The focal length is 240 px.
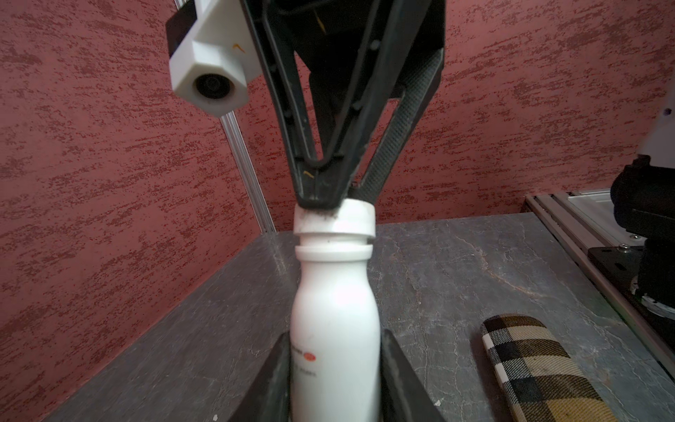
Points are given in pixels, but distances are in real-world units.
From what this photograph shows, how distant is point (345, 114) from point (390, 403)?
8.5 centimetres

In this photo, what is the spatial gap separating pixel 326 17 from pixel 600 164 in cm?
65.6

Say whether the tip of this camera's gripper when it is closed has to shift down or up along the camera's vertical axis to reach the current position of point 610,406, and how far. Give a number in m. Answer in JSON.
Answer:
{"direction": "down", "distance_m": 0.103}

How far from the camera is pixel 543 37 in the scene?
1.407 feet

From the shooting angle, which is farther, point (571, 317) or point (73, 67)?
point (73, 67)

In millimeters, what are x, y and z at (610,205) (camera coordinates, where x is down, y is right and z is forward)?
(-6, 494, 425)

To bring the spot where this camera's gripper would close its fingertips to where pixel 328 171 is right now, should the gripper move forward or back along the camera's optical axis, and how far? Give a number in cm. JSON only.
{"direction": "back", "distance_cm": 1.7}

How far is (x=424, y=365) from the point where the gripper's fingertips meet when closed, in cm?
22.9

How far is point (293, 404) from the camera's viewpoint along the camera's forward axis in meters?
0.079

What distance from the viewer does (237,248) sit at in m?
0.712

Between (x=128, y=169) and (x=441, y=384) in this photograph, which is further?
(x=128, y=169)

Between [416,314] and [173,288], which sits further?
[173,288]

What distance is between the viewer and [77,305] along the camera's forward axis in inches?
15.56

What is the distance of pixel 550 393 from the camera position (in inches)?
7.31

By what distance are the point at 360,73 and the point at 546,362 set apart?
10.65 inches

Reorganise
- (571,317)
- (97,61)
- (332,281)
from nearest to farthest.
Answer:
1. (332,281)
2. (571,317)
3. (97,61)

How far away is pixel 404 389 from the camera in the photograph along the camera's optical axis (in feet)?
0.216

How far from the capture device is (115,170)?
1.500 ft

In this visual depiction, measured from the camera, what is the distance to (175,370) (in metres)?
0.353

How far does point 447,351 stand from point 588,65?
53.1 cm

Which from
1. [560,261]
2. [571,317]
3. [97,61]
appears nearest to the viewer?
[571,317]

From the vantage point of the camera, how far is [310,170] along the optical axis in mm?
81

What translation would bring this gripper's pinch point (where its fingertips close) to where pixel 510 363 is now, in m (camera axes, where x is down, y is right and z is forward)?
(0.079, 0.160, 0.120)

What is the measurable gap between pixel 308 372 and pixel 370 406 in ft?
0.074

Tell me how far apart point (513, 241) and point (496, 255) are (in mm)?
51

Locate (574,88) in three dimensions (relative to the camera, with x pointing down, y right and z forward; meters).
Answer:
(-0.210, 0.447, 0.441)

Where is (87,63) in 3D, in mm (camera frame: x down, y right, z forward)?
(-249, -452, 433)
